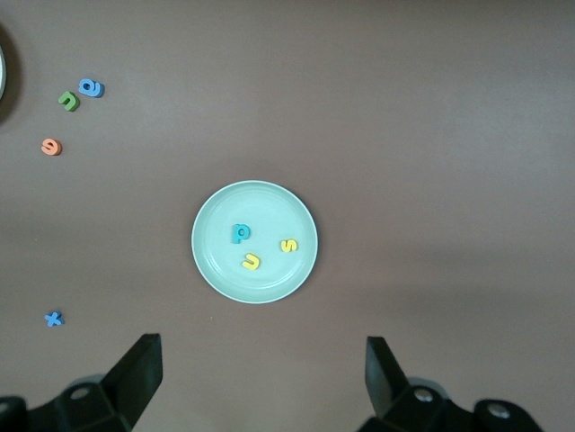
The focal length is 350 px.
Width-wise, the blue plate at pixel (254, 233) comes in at one hundred ninety-eight millimetres.
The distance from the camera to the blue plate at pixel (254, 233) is five hundred sixty-four millimetres.
